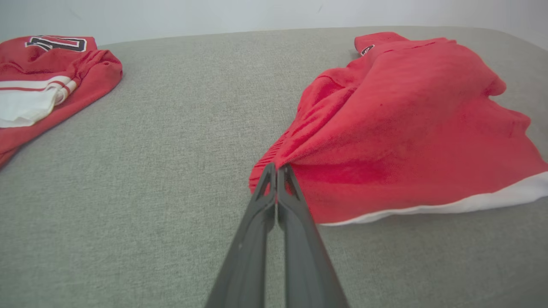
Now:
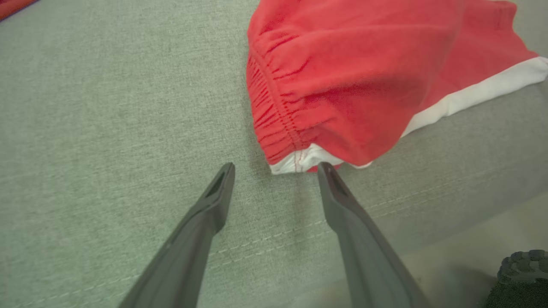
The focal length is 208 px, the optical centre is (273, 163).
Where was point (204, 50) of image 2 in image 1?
[232, 168]
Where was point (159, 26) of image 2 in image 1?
[196, 140]
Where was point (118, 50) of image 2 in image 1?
[161, 164]
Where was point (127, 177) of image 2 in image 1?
[158, 295]
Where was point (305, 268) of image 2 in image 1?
out of view
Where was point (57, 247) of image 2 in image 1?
out of view
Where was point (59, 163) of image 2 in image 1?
[104, 275]
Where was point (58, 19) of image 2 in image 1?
[114, 126]
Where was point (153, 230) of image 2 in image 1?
out of view
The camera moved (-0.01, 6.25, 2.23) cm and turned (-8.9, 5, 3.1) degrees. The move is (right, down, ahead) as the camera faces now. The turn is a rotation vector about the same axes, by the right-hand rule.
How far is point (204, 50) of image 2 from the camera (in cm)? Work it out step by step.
In image 1: (232, 168)
Lens distortion: small
Without the rotation = (232, 168) rotated by (8.9, -5, -3.1) degrees = (212, 138)
Parallax in y = 138 - 50 = 88 px
Pixels from centre = 138 - 163 = -25 px
Depth = (focal length * move down - pixels from centre * move ahead) / parallax = (208 * 6.25 - (-25) * 2.23) / 88 = (1300 - (-55.75)) / 88 = 1355.75 / 88 = 15.4 cm
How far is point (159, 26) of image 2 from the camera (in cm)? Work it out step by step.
In image 1: (196, 140)
Lens distortion: small
Without the rotation = (196, 140) rotated by (8.9, -5, -3.1) degrees = (170, 110)
Parallax in y = 110 - 26 = 84 px
Pixels from centre = 110 - 163 = -53 px
Depth = (focal length * move down - pixels from centre * move ahead) / parallax = (208 * 6.25 - (-53) * 2.23) / 84 = (1300 - (-118.19)) / 84 = 1418.19 / 84 = 16.9 cm
